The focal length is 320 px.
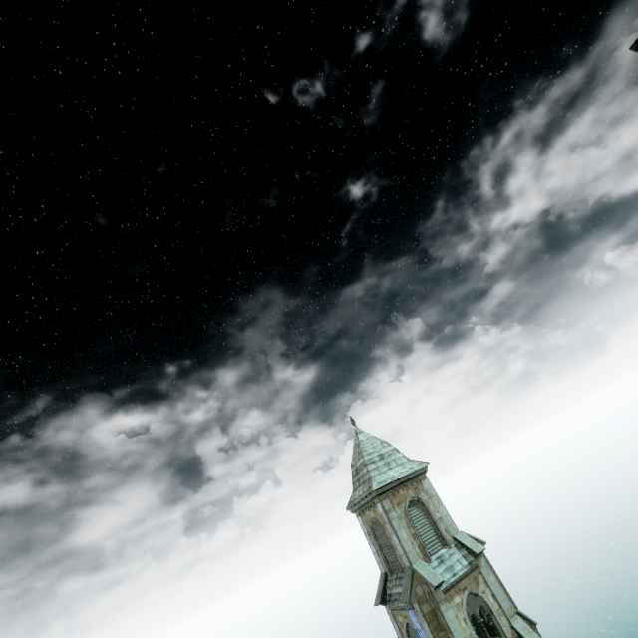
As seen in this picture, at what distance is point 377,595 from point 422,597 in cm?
474

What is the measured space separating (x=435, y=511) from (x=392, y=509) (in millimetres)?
3536

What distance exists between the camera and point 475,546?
22141mm

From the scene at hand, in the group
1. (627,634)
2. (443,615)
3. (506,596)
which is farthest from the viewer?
(627,634)

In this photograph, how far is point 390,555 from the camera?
2353cm

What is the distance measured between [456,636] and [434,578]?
9.13ft

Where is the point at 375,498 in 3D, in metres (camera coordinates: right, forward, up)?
(4.23, 23.94, -13.50)

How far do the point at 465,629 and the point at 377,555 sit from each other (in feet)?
23.5

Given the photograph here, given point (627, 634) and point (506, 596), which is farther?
point (627, 634)

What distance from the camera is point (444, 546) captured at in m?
22.7

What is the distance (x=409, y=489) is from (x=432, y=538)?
331cm

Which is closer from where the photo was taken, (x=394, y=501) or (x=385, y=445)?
(x=394, y=501)

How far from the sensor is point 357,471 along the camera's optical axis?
89.7 feet

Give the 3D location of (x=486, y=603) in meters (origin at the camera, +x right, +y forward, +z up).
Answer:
(10.73, 20.38, -18.18)

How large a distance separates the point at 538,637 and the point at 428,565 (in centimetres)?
684

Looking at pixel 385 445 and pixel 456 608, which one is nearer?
pixel 456 608

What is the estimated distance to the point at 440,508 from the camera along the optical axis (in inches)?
958

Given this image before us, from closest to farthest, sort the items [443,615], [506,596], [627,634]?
[443,615] → [506,596] → [627,634]

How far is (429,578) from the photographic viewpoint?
794 inches

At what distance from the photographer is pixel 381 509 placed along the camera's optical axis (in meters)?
23.5

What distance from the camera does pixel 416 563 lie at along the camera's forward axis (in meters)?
21.4

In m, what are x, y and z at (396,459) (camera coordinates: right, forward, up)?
(6.46, 26.67, -11.71)

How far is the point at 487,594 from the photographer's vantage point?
20.7 metres
